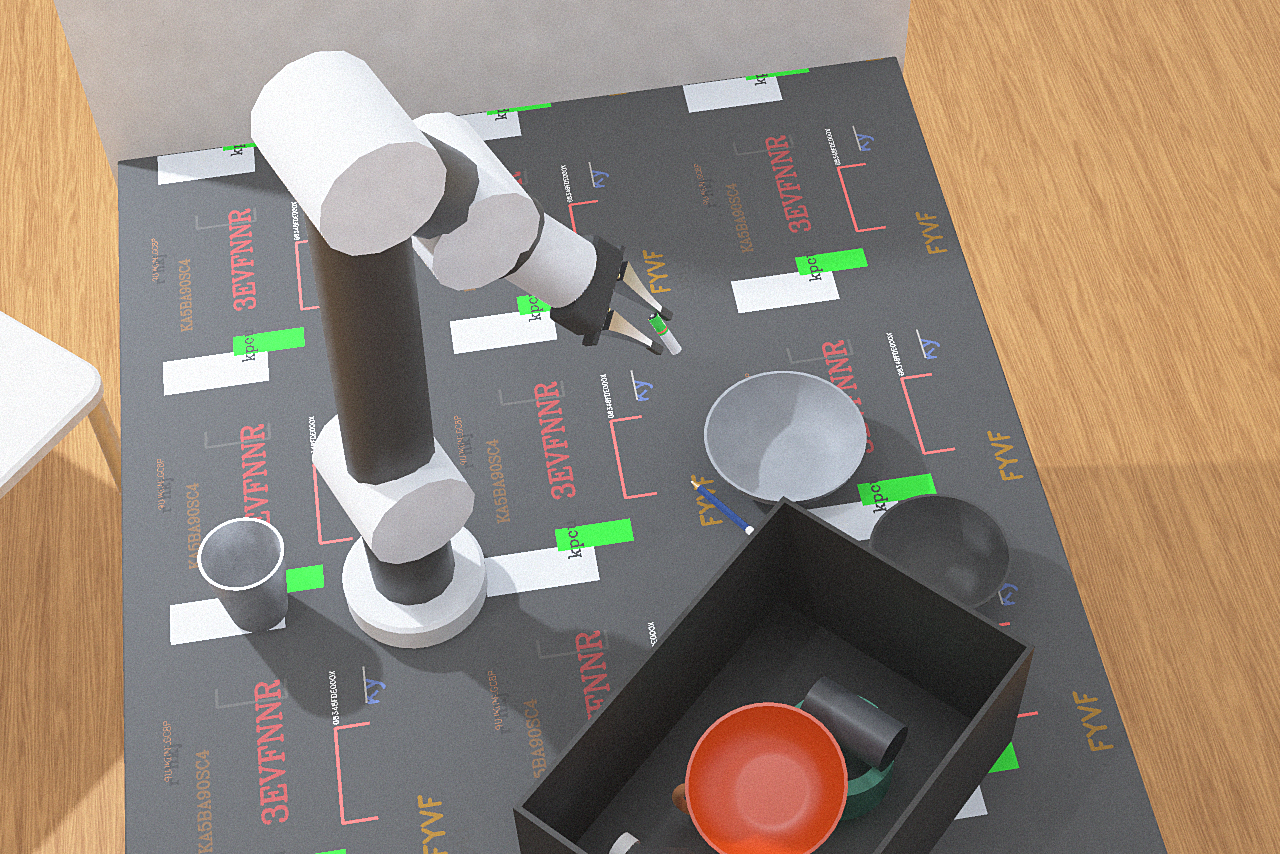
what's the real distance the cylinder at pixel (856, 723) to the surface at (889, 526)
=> around 0.26 m
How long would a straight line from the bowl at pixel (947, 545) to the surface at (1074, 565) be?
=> around 1.08 m
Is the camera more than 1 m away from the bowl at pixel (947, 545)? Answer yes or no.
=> yes
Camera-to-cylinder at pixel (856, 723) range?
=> around 1.77 m
